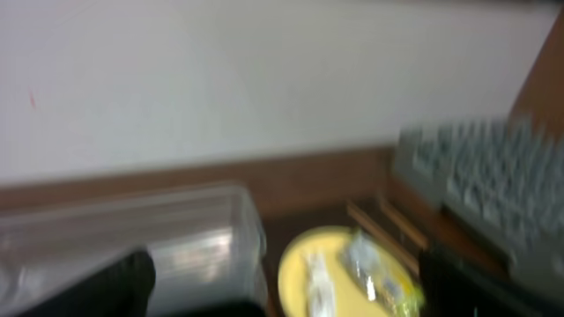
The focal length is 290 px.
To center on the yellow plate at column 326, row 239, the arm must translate right.
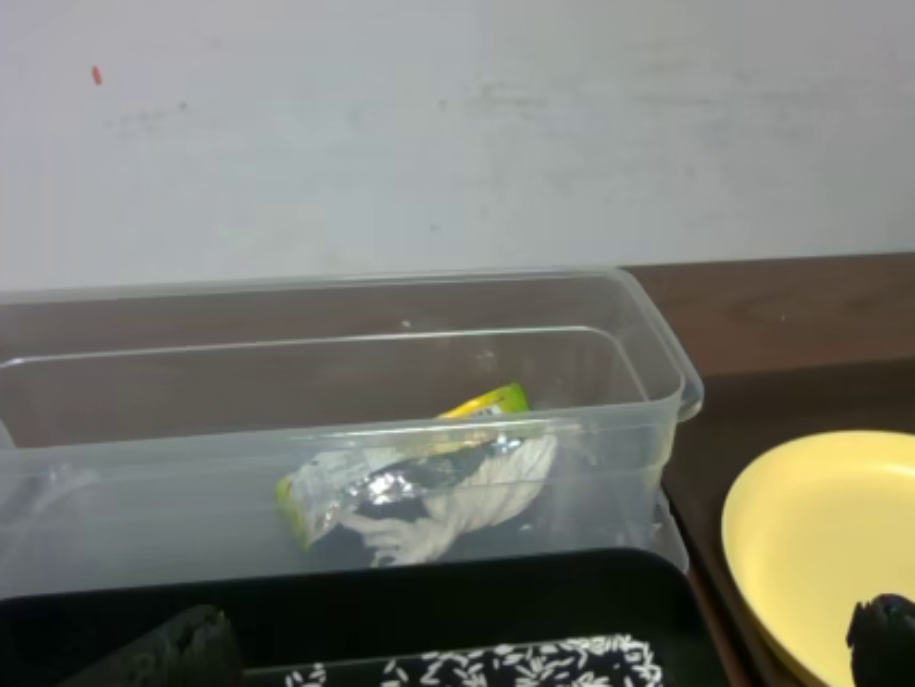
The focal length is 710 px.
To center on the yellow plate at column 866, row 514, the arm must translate right.
